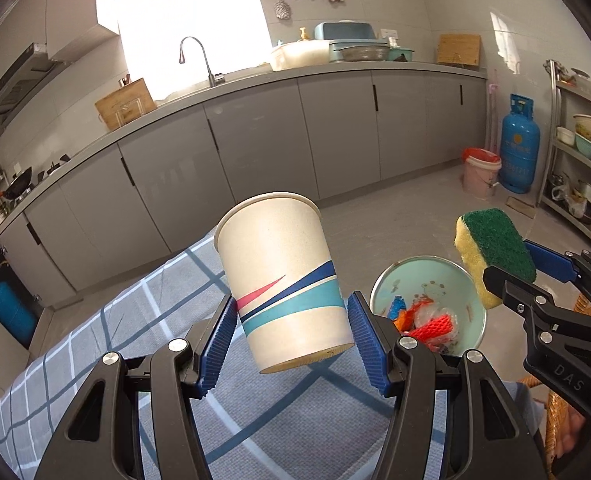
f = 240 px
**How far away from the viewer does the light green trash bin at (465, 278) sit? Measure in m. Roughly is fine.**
0.37 m

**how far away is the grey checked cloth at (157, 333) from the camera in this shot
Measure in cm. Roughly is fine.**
28 cm

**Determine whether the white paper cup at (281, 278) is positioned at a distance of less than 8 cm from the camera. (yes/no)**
no

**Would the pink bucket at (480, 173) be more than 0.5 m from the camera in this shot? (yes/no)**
yes

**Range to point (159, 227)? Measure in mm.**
1079 mm

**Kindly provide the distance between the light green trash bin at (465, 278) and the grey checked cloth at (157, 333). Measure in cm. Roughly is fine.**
52 cm

